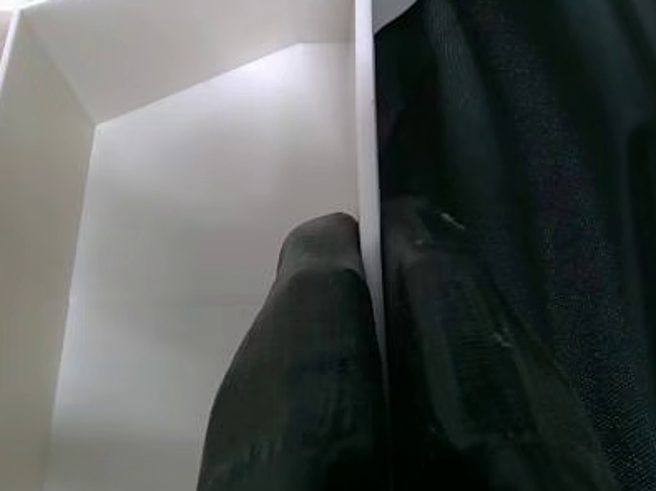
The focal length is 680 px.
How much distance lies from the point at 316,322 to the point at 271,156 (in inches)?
3.08

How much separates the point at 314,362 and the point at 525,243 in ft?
0.23

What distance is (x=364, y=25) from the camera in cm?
10.5

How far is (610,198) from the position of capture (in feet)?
0.40

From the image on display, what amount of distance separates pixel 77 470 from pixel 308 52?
9.6cm

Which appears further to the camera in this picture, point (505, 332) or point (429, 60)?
point (429, 60)

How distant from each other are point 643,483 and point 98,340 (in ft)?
0.32

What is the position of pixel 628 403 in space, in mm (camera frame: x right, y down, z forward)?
(48, 25, 110)

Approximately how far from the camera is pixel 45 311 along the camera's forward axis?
123mm

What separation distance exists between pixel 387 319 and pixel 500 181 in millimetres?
61

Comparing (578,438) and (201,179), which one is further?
(201,179)

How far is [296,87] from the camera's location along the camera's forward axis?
0.14 meters

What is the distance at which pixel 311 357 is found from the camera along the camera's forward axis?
6.3 centimetres

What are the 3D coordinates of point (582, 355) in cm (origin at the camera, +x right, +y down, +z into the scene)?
(4.2, 1.8, 11.5)

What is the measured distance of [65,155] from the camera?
0.14m

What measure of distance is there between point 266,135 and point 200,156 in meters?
0.01

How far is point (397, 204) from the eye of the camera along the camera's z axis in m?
0.08

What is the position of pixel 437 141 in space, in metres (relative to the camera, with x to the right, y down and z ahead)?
(0.021, -0.020, 0.130)

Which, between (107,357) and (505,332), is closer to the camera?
(505,332)

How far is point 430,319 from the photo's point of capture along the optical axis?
0.07 m

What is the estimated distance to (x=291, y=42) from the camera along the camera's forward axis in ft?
0.48
